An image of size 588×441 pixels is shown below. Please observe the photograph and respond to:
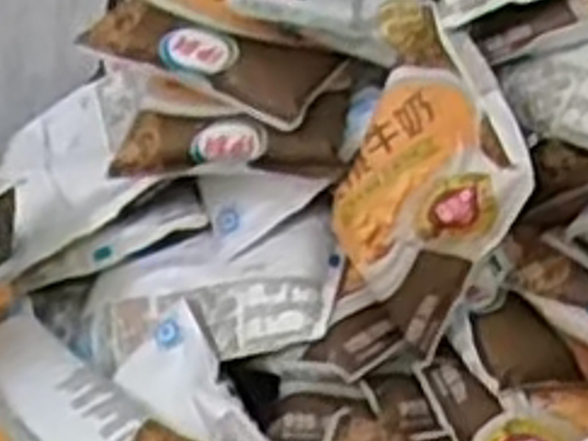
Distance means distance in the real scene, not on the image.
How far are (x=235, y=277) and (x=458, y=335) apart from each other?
105mm

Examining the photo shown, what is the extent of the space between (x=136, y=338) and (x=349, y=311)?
0.322ft

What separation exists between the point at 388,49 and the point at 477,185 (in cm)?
9.9

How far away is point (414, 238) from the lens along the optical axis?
534 mm

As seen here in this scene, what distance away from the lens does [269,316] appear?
0.586 m

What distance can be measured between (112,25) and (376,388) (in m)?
0.184

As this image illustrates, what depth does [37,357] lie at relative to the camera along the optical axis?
1.996 ft

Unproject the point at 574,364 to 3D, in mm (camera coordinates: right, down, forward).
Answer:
(112, 58, 561)

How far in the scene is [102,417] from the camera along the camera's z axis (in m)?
0.571

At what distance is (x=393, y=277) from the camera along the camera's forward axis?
54.8cm

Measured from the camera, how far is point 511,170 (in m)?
0.511

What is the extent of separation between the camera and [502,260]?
0.567m

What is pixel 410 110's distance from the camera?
1.852 ft

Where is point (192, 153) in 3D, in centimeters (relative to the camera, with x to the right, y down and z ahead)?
(-4.1, -2.7, 60.1)

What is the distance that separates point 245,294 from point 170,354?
0.128 feet

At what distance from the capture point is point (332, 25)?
1.957 feet

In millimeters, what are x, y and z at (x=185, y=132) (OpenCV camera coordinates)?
(-44, -37, 606)

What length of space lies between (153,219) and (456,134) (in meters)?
0.158
